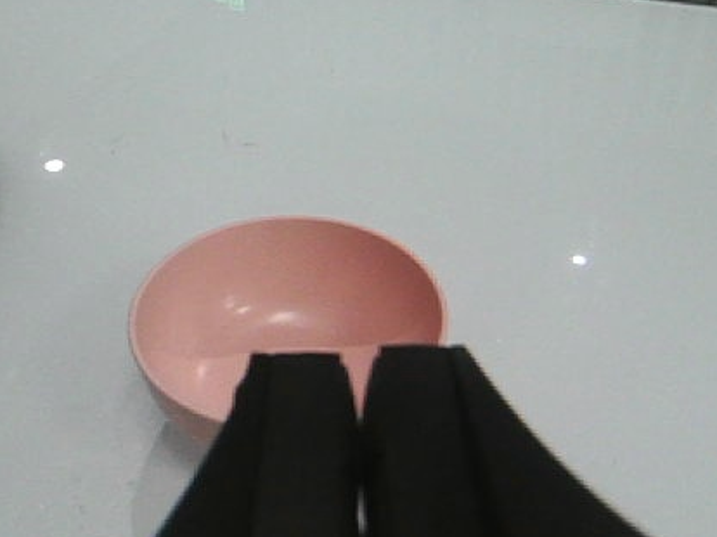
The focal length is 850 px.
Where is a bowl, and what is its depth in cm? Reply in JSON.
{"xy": [269, 286], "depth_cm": 41.1}
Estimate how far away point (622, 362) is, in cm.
41.9
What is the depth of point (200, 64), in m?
0.69
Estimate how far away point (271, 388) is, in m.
0.10
